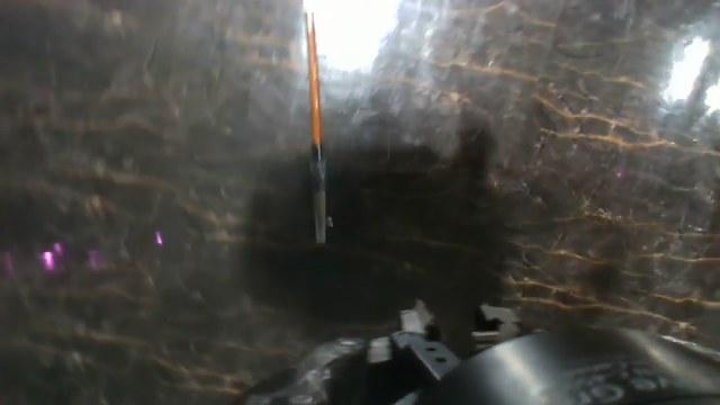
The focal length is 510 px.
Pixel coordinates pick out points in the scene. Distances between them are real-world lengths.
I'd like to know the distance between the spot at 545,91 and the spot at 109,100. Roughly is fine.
They're about 34 centimeters apart.

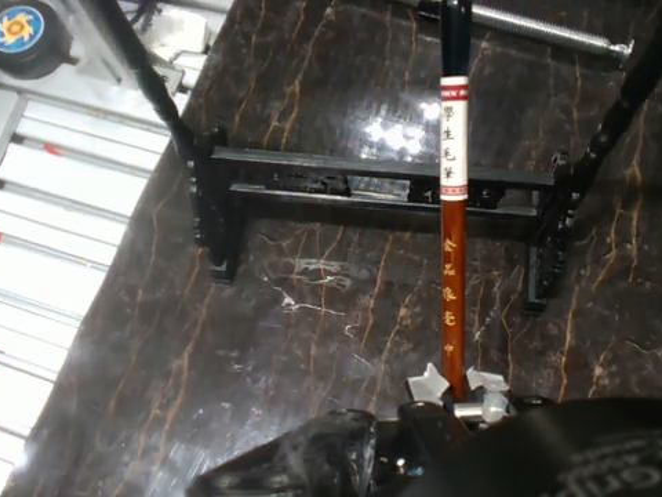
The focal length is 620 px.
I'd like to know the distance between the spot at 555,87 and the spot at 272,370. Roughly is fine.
They're about 34 centimeters apart.

